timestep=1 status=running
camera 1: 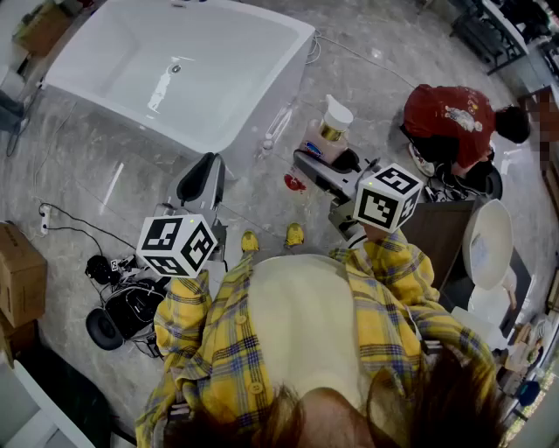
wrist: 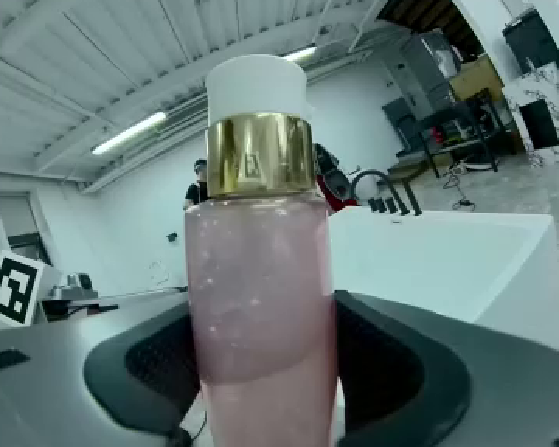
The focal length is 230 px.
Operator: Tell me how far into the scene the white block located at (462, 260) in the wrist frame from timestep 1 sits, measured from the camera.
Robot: 0.60 meters
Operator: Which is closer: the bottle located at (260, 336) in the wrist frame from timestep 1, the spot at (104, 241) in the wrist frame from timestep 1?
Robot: the bottle located at (260, 336) in the wrist frame from timestep 1
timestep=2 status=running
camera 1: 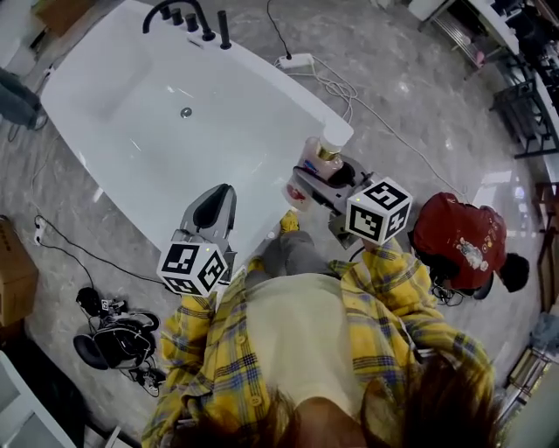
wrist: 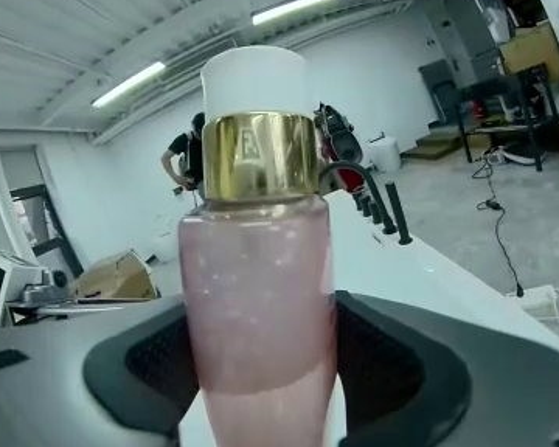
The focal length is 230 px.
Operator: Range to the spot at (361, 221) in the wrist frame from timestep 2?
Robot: 0.97 meters
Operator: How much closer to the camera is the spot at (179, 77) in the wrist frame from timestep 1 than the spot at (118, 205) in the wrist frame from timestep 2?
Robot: 1.37 meters
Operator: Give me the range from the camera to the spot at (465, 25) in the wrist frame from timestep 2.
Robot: 1.72 meters
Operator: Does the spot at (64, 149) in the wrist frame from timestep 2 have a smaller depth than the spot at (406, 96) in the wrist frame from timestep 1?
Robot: yes
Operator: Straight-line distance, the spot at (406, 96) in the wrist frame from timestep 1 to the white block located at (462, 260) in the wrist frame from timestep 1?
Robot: 5.11 meters
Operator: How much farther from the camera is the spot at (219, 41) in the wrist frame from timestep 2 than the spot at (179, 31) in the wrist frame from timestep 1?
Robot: 0.66 meters
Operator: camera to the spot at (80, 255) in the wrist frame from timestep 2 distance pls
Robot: 2.87 meters
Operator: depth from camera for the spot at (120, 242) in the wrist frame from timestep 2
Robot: 3.58 meters
